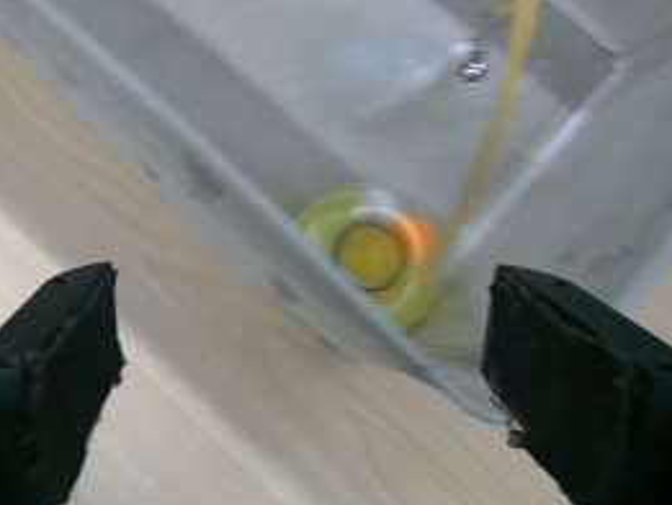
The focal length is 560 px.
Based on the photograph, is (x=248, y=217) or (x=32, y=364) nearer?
(x=32, y=364)

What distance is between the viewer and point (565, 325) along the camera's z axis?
8.3 centimetres

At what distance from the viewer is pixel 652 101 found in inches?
11.65

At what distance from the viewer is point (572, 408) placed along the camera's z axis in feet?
0.27

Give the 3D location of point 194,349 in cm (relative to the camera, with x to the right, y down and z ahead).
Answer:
(-9.0, 6.1, 34.4)

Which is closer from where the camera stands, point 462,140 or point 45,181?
point 45,181

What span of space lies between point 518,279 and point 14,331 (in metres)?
0.08

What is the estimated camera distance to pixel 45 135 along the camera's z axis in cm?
34.7

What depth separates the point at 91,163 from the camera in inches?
13.75

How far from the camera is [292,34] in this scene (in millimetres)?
374

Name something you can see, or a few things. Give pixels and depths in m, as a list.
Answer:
- thin yellow strap [500,112]: 0.388 m

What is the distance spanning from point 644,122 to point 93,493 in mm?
360

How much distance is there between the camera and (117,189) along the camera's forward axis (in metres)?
0.35

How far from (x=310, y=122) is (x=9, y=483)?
327 mm

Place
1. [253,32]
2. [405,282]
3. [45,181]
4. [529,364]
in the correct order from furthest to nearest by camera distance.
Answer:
[253,32] > [45,181] > [405,282] > [529,364]

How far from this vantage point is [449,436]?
35.8 centimetres

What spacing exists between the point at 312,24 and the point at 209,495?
311 millimetres

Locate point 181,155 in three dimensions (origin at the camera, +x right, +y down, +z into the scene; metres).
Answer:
(-0.050, -0.031, 0.176)
